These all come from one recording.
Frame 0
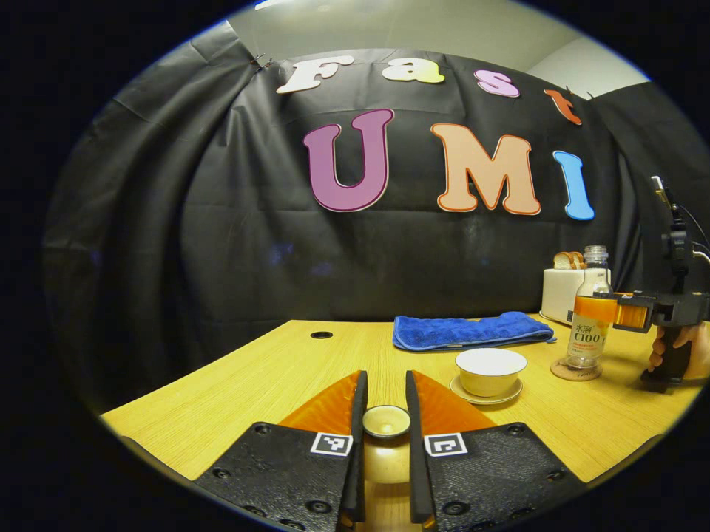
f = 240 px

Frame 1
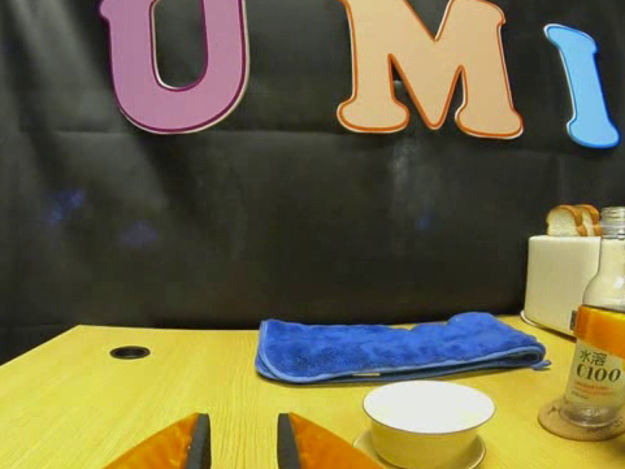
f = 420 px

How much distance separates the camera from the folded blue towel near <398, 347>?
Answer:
approximately 41.4 cm
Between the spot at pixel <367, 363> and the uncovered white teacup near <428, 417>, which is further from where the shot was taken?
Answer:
the spot at pixel <367, 363>
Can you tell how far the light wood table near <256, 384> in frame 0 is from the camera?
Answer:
approximately 26.4 cm
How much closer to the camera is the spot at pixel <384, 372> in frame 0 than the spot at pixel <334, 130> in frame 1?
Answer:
26.8 cm
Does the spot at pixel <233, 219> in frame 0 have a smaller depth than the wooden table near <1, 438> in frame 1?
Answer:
no
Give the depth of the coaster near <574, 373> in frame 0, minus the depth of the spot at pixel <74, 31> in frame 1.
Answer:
-34.8 cm
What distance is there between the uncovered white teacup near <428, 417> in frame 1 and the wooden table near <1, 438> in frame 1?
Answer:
approximately 30.2 cm
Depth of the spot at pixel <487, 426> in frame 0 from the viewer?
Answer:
approximately 6.8 cm
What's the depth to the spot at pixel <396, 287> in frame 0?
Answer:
approximately 62.3 cm
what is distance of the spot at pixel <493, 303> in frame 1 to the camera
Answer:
approximately 66.2 cm
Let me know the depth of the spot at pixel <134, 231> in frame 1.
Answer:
approximately 58.9 cm
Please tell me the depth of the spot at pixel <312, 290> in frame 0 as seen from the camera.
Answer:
approximately 66.0 cm
